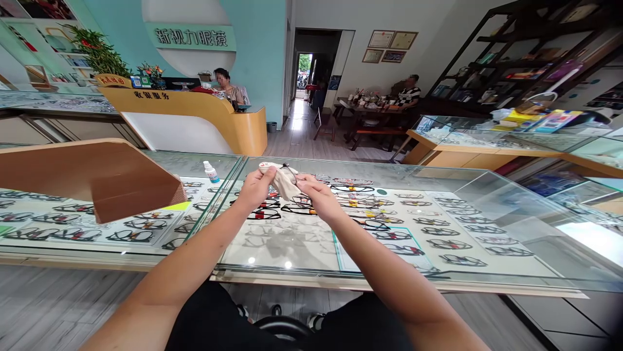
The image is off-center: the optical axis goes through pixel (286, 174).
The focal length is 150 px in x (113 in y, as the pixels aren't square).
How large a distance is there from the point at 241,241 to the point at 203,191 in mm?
404

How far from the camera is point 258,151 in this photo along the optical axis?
2.324m

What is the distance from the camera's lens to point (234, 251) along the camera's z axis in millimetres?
529

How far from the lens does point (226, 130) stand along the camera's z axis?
6.066 ft

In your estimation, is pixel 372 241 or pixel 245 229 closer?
pixel 372 241

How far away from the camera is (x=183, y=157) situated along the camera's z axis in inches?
40.52

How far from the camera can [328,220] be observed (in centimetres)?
29.3

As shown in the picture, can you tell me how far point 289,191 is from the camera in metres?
0.294

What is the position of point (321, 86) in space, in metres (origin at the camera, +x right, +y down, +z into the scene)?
(1.225, -4.047, 5.228)

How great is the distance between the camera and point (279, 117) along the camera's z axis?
3.193m

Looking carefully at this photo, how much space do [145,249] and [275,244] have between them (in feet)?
1.455

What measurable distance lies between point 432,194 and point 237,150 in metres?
2.005

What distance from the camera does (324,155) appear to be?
8.225 ft

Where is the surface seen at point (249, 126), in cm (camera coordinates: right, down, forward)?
(-46.0, -80.4, 190.9)

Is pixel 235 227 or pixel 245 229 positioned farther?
pixel 245 229

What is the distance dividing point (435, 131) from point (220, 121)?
2.668m

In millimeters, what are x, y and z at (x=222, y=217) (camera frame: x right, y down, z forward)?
(-121, 108, 288)

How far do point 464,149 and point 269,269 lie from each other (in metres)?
2.461

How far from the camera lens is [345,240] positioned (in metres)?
0.287

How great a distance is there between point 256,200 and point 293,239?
0.392 m
